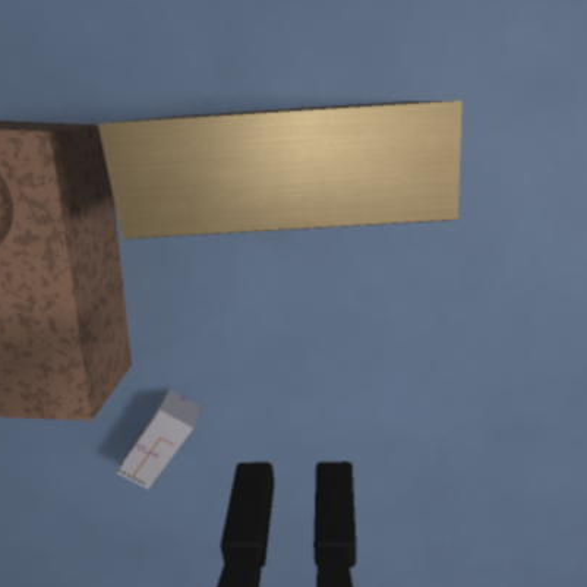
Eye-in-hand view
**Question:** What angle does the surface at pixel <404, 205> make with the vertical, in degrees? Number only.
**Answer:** 90

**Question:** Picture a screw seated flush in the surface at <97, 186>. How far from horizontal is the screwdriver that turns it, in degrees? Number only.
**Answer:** 0

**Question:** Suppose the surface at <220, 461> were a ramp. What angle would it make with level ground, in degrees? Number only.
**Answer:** 0

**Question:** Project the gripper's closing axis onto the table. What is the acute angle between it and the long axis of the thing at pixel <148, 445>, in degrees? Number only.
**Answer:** 54

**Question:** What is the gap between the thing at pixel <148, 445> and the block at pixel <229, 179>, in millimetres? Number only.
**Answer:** 111

